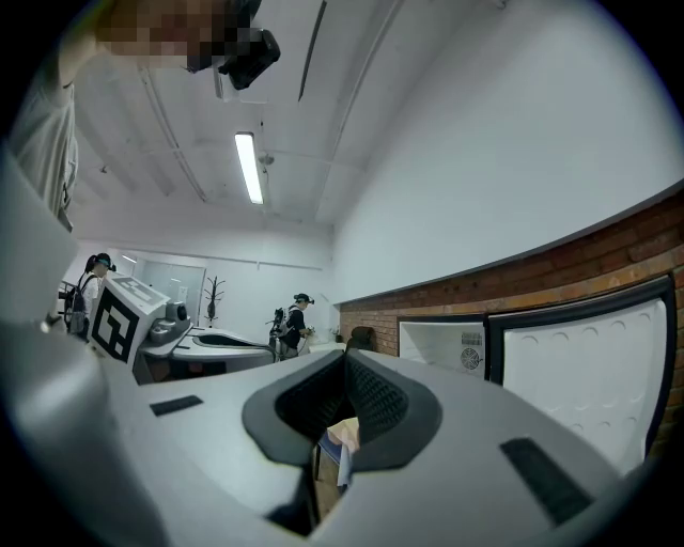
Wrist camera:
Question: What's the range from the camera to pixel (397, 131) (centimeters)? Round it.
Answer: 115 cm

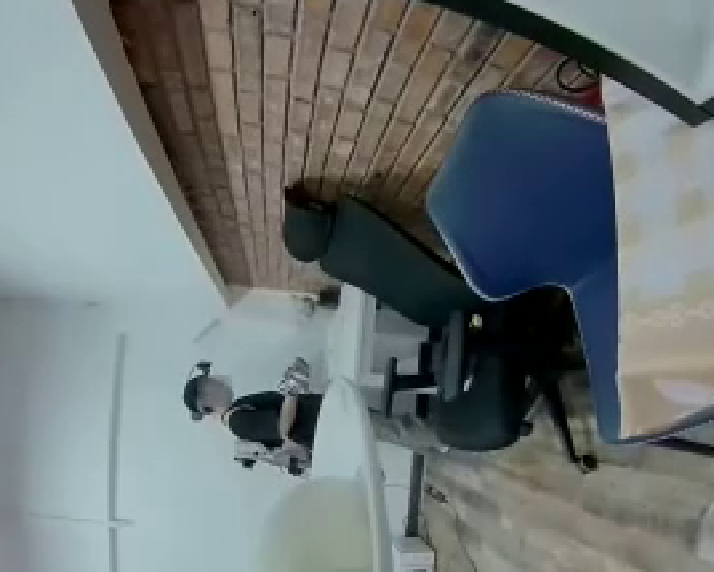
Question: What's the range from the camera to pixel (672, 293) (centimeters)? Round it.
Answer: 28 cm

